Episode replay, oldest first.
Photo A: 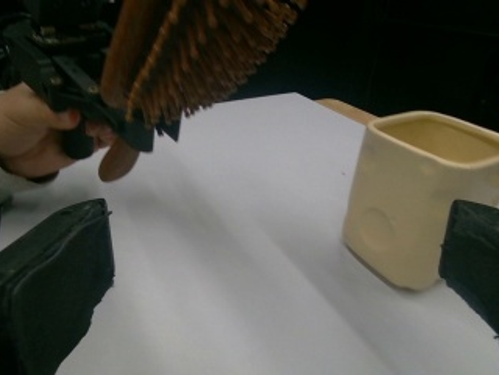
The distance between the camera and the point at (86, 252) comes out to 0.074 m.
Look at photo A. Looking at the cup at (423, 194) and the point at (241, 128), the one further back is the point at (241, 128).
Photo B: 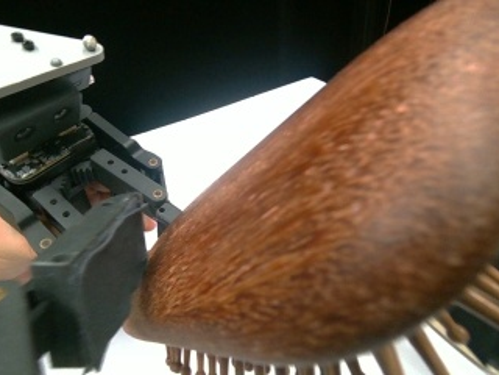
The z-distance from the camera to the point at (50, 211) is 0.156 m.
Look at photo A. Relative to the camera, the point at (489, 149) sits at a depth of 0.239 m.
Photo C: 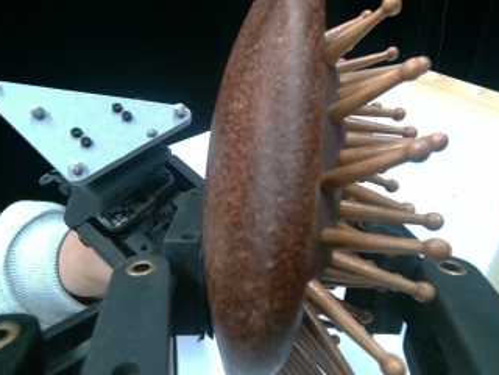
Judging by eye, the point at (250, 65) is 0.061 m from the camera.
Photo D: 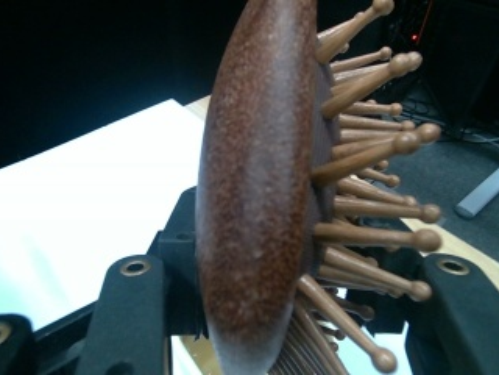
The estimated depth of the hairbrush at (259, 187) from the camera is 0.058 m.
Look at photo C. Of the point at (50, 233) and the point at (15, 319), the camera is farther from the point at (50, 233).
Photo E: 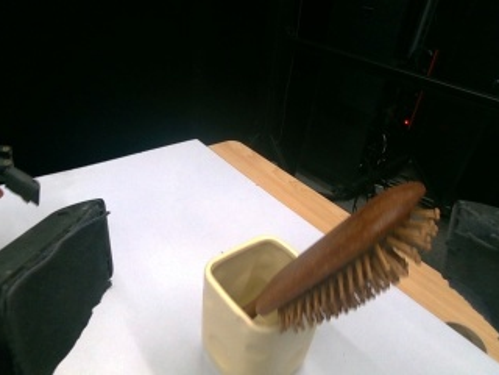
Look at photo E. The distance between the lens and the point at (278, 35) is 1.303 m.
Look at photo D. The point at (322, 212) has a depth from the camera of 0.073 m.
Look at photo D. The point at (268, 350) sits 0.063 m from the camera.
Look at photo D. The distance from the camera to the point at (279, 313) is 0.060 m.
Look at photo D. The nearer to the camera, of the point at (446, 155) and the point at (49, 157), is the point at (49, 157).
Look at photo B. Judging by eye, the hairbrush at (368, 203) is 0.040 m from the camera.
